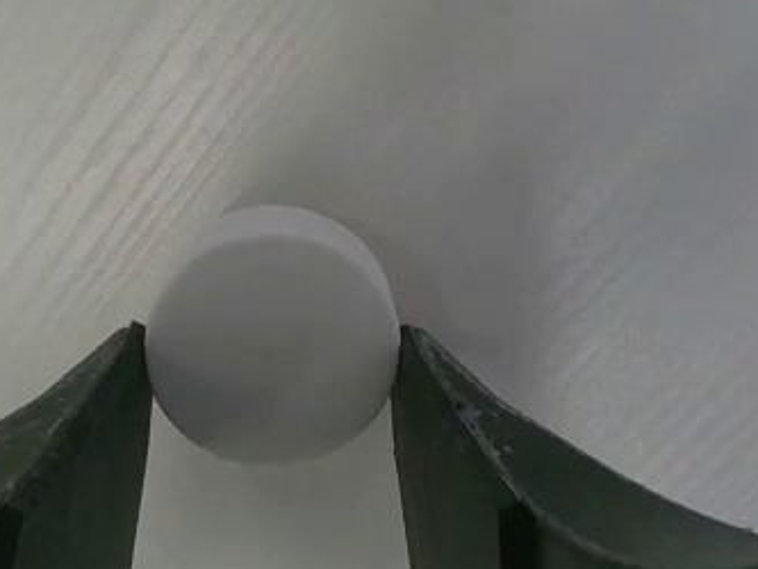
How far off are the gripper fingertips from the white screw cap?
0.7 inches
